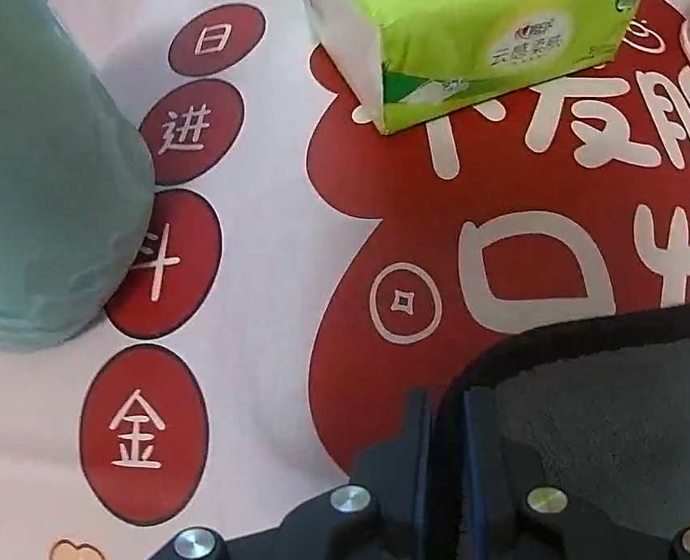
<question>How far is the spot at pixel column 405, row 89 from me, looking through this camera?
Options: 0.30 metres | 0.18 metres</question>
<answer>0.18 metres</answer>
<question>Could you estimate how far the spot at pixel column 186, row 298 is from the camera?
Options: 0.57 metres | 0.18 metres | 1.00 metres | 0.32 metres</question>
<answer>0.18 metres</answer>
<question>checking depth order, the spot at pixel column 325, row 522 or the spot at pixel column 60, row 374 nearer the camera?
Options: the spot at pixel column 60, row 374 | the spot at pixel column 325, row 522</question>
<answer>the spot at pixel column 325, row 522</answer>
<question>When you look at this photo, can you tell me which of the two, the spot at pixel column 154, row 224 or the spot at pixel column 191, row 514, is positioned farther away from the camera that took it?
Options: the spot at pixel column 154, row 224 | the spot at pixel column 191, row 514</question>
<answer>the spot at pixel column 154, row 224</answer>
<question>How far from the spot at pixel column 186, row 298 is the spot at pixel column 153, row 213?
Options: 0.04 metres | 0.09 metres</question>
<answer>0.04 metres</answer>
<question>So how far is the spot at pixel column 405, row 89 from the spot at pixel column 325, row 522?
Options: 0.16 metres | 0.09 metres</question>
<answer>0.16 metres</answer>
<question>What's the camera depth reading for the spot at pixel column 153, row 213?
Options: 0.20 metres | 0.13 metres</question>
<answer>0.20 metres</answer>
